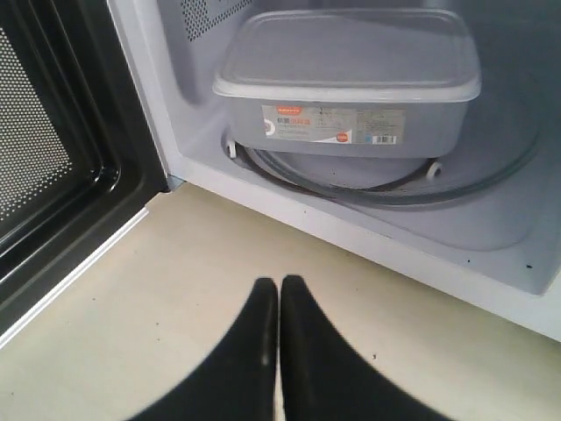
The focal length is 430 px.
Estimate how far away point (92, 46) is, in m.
0.28
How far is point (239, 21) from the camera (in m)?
0.41
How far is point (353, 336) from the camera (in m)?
0.29
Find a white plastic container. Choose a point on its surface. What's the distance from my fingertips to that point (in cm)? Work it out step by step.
Where the fingertips would meet: pixel (276, 307), depth ≈ 12.0 cm
White plastic container: pixel (345, 82), depth ≈ 29.4 cm
Ahead = object depth - fingertip depth = 29.4 - 12.0 = 17.4 cm
Right of the fingertips ≈ 4.6 cm
Down from the fingertips ≈ -10.6 cm
Total distance = √(ahead² + right² + down²) = √(17.4² + 4.6² + (-10.6)²) = 20.9 cm
